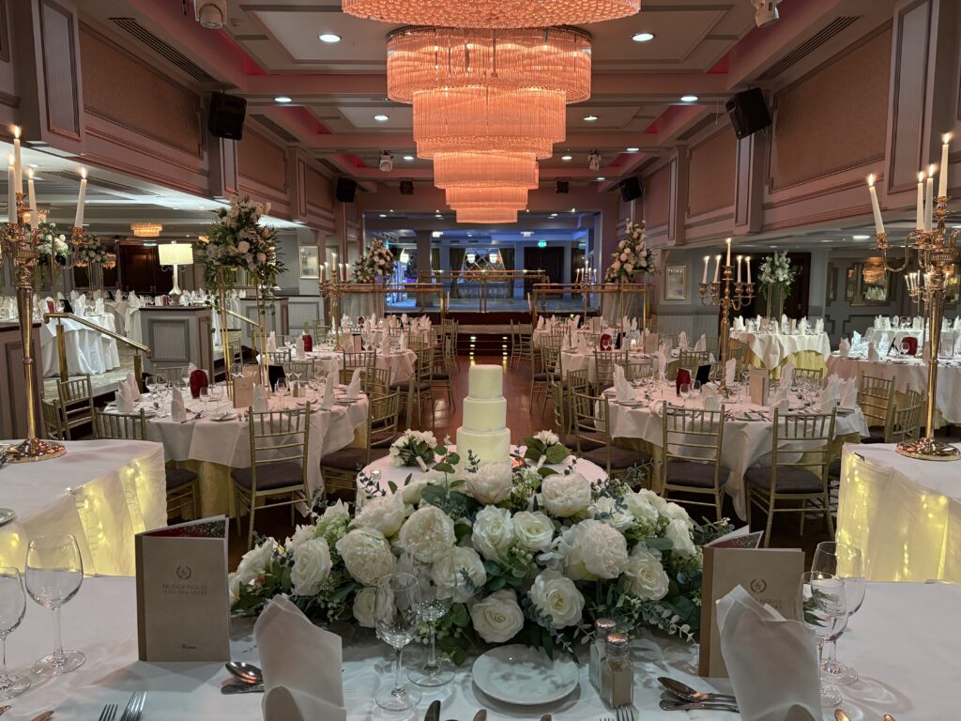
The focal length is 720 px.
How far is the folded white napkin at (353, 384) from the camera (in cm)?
558.0
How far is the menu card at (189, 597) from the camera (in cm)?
123.9
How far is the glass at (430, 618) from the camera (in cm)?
114.0
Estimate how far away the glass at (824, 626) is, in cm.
106.8
